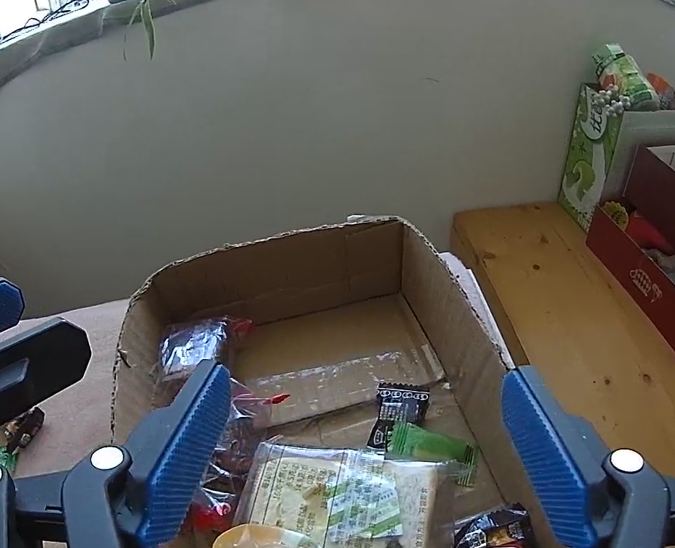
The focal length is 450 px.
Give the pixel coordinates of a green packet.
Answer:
(432,444)

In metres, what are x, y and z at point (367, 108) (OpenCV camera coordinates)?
(0.042, -0.241, 0.619)

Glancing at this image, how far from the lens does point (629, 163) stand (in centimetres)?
58.8

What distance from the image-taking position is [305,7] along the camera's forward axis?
51.1 cm

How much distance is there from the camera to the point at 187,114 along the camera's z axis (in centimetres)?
58.7

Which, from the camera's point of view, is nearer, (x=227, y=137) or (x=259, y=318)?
(x=259, y=318)

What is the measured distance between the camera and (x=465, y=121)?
2.136 ft

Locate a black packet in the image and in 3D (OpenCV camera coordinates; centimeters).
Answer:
[400, 400], at (3.3, 6.8, 22.9)

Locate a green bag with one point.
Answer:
[591,143]

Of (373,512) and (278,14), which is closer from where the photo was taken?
(373,512)

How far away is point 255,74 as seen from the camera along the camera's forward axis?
56.4 centimetres

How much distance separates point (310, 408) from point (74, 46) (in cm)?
58.2

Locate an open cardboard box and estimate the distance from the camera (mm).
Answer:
(287, 259), 266 mm

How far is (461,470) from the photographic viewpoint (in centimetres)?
20.2

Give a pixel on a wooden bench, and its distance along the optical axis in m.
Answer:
(613, 375), 0.493 m

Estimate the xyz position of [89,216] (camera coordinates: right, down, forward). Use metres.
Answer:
(-0.420, -0.093, 0.667)

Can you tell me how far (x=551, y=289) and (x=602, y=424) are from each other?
0.232 m

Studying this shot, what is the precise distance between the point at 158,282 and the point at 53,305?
2.379 feet

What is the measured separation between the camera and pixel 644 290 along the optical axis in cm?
54.3

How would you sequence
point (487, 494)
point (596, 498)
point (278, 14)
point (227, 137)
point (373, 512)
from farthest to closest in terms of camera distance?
point (227, 137) → point (278, 14) → point (487, 494) → point (373, 512) → point (596, 498)

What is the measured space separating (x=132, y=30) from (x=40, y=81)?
0.168 metres

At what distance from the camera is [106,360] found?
27.9 cm
